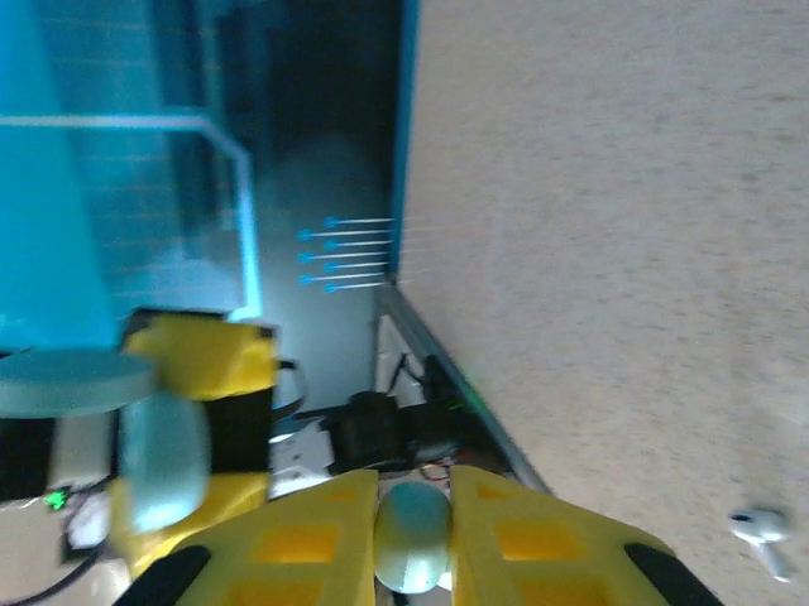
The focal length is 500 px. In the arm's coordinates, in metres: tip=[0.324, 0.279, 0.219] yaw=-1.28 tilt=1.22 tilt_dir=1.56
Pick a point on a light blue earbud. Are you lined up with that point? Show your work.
Light blue earbud: at (412, 537)
Going straight down, the gripper lands at: (413, 491)
Error right in the picture ≈ 0.011 m
Error up in the picture ≈ -0.002 m
Picture right, in the arm's axes = (cos(yaw), sin(yaw)) = (cos(-1.28), sin(-1.28)) = (0.287, -0.958)
Picture up, in the arm's axes = (-sin(yaw), cos(yaw)) = (0.958, 0.287)
Move = error right × picture right + error up × picture up = 0.011 × (0.287, -0.958) + (-0.002) × (0.958, 0.287) = (0.001, -0.011) m
Goal = tip + move = (0.324, 0.279) + (0.001, -0.011) = (0.325, 0.268) m
Distance to move = √(0.001² + (-0.011)²) = 0.011 m
Lined up (within 0.02 m)? 0.011 < 0.02, so yes
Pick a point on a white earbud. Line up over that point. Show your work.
White earbud: at (764, 529)
Going straight down, the gripper lands at: (413, 491)
Error right in the picture ≈ -0.064 m (measured parallel to the ground, though from here the point appears right of the landing spot)
Error up in the picture ≈ -0.102 m
Picture right, in the arm's axes = (cos(yaw), sin(yaw)) = (cos(-1.28), sin(-1.28)) = (0.287, -0.958)
Picture up, in the arm's axes = (-sin(yaw), cos(yaw)) = (0.958, 0.287)
Move = error right × picture right + error up × picture up = -0.064 × (0.287, -0.958) + (-0.102) × (0.958, 0.287) = (-0.116, 0.032) m
Goal = tip + move = (0.324, 0.279) + (-0.116, 0.032) = (0.208, 0.311) m
Distance to move = √((-0.116)² + 0.032²) = 0.120 m
Already lined up (within 0.02 m)? 0.120 ≥ 0.02, so no
